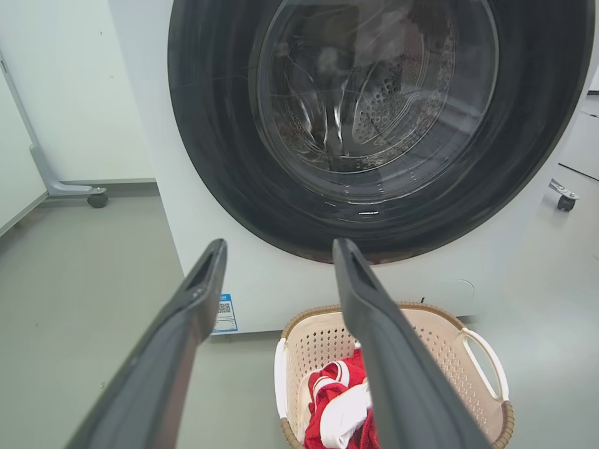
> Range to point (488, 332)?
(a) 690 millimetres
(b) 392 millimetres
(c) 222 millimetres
(a) 690 millimetres
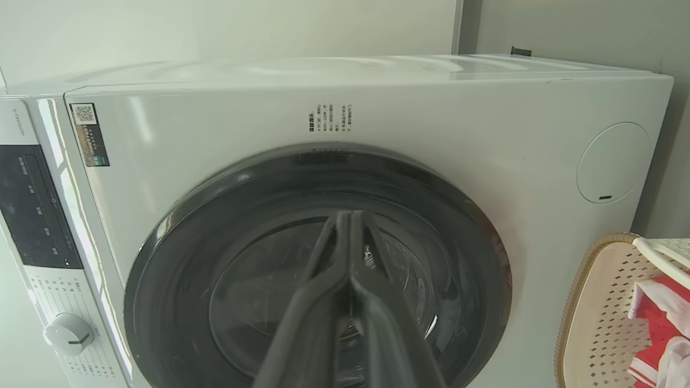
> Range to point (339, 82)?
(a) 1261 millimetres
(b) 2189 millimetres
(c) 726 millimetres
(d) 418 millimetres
(d) 418 millimetres
